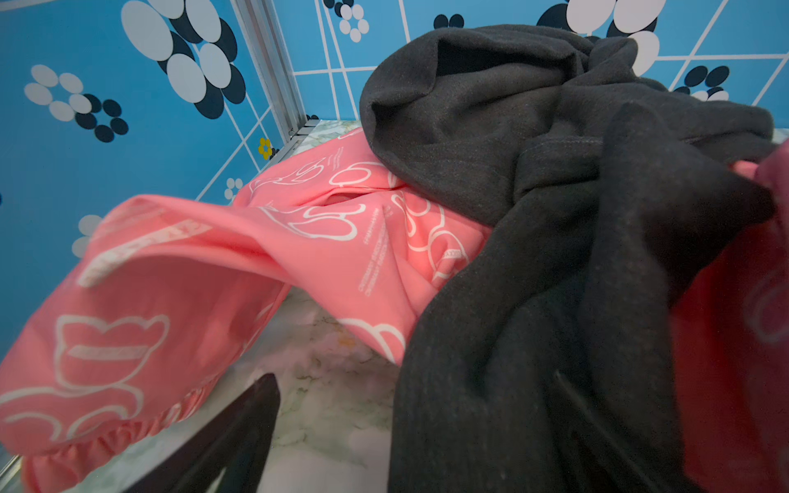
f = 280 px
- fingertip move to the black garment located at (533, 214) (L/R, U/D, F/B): 2.4 inches to the right, 1.3 inches up, 2.4 inches forward
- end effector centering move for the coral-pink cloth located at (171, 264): 3.1 inches to the left, 1.5 inches up
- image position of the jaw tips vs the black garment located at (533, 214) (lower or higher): lower
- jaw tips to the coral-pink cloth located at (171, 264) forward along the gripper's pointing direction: 0.6 inches
